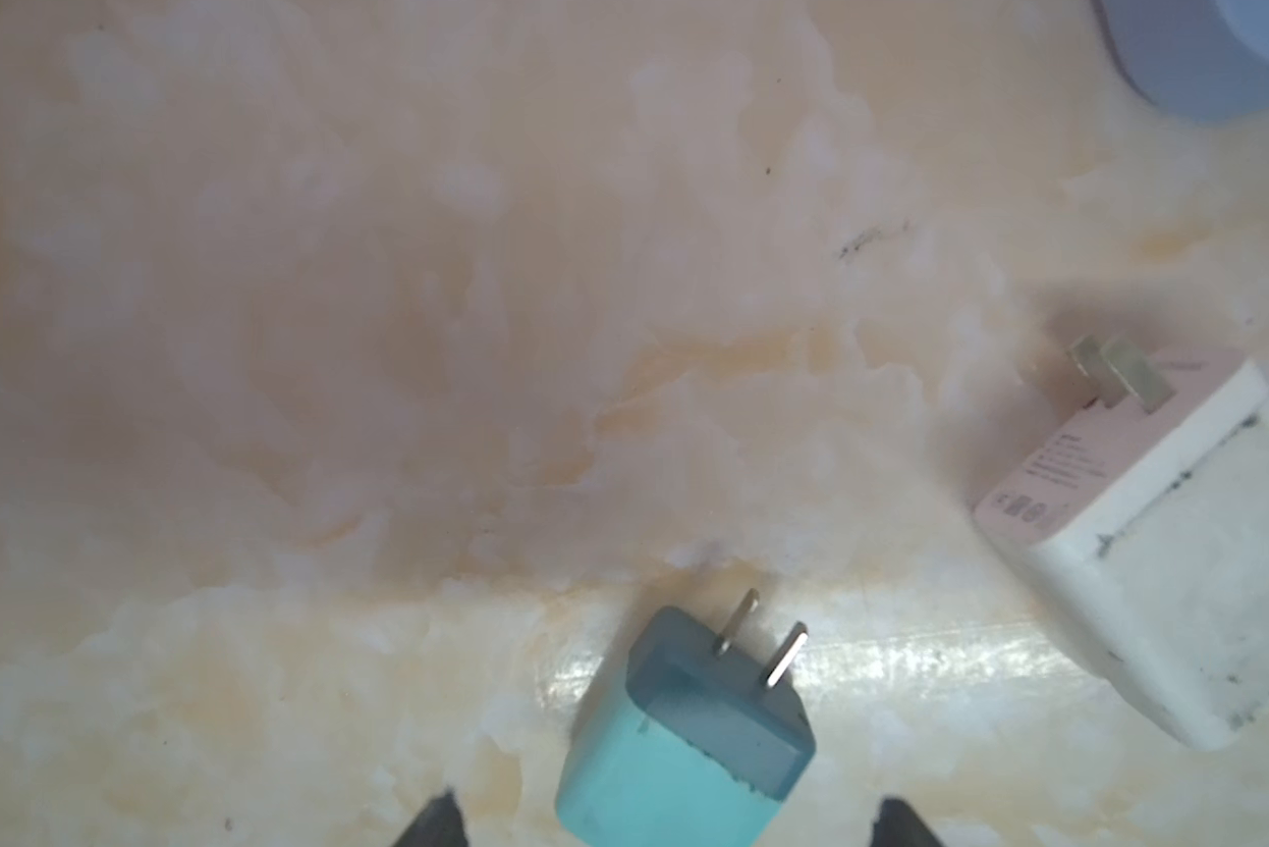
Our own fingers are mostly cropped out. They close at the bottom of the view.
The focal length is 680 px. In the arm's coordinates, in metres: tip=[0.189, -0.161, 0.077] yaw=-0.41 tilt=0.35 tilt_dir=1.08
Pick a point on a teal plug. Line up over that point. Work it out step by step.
Teal plug: at (698, 744)
Spot straight below the gripper: (659, 689)
Offset right in the picture ≈ 0.008 m
Offset up in the picture ≈ -0.011 m
Picture right, in the arm's axes = (cos(yaw), sin(yaw)) = (cos(-0.41), sin(-0.41)) = (0.917, -0.399)
Picture up, in the arm's axes = (-sin(yaw), cos(yaw)) = (0.399, 0.917)
Move = offset right * picture right + offset up * picture up = 0.008 * (0.917, -0.399) + (-0.011) * (0.399, 0.917) = (0.003, -0.013) m
Target = tip + move = (0.189, -0.161) + (0.003, -0.013) = (0.192, -0.174) m
Length of the move = sqrt(0.003^2 + (-0.013)^2) = 0.013 m
Lined up already (within 0.02 m)? 0.013 < 0.02, so yes
